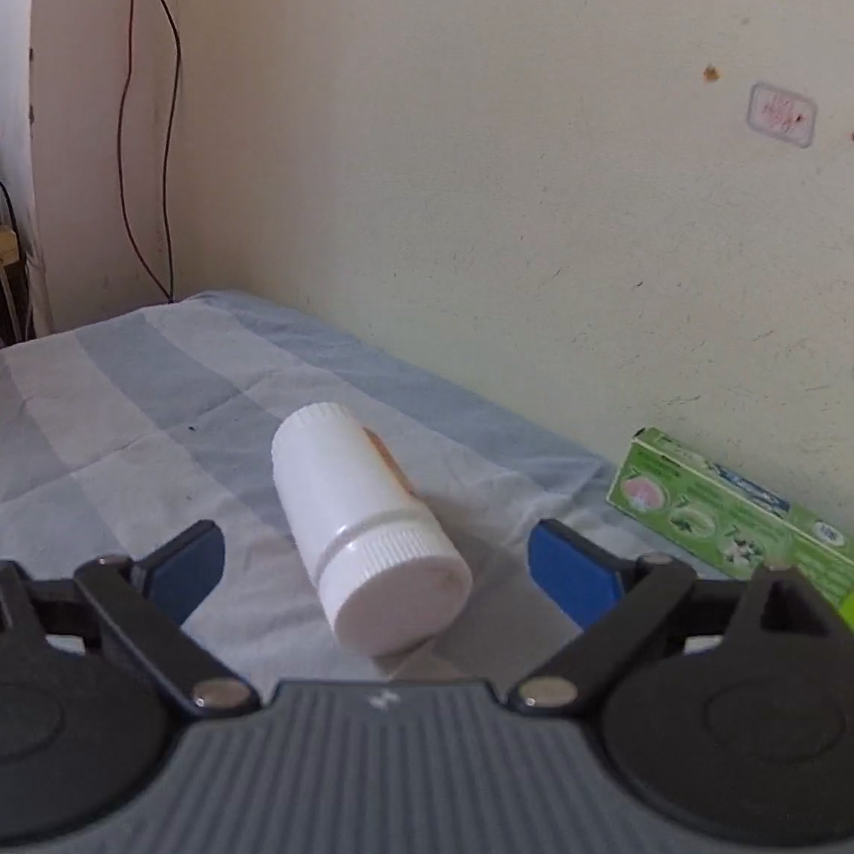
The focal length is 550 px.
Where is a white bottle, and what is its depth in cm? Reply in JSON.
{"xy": [384, 567], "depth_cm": 15.1}
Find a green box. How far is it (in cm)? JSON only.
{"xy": [722, 517], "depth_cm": 21.8}
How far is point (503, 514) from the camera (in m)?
0.25
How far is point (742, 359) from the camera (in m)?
0.24
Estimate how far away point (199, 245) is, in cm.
53.8
